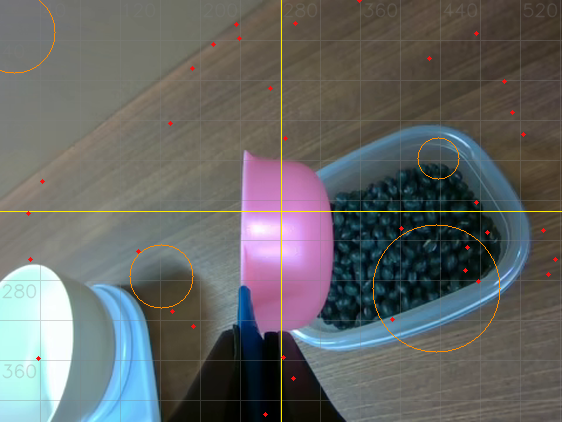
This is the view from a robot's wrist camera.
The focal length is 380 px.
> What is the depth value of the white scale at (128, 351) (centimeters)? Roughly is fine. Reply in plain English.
36 centimetres.
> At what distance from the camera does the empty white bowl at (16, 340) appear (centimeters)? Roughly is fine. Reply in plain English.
It's roughly 39 centimetres from the lens.
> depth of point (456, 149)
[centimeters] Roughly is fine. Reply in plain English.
Somewhere near 25 centimetres.
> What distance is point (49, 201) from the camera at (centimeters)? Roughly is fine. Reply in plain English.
It's 55 centimetres away.
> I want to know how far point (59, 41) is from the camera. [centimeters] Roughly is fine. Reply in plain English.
Close to 43 centimetres.
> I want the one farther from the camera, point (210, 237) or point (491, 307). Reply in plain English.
Point (210, 237), it's more distant.
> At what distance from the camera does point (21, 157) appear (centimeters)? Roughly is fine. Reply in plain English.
56 centimetres, roughly.
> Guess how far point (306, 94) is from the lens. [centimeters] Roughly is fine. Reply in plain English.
Around 39 centimetres.
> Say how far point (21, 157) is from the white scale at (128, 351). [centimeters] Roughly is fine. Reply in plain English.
Best guess: 39 centimetres.
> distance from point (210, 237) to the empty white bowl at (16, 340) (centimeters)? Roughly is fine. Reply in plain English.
Best guess: 24 centimetres.
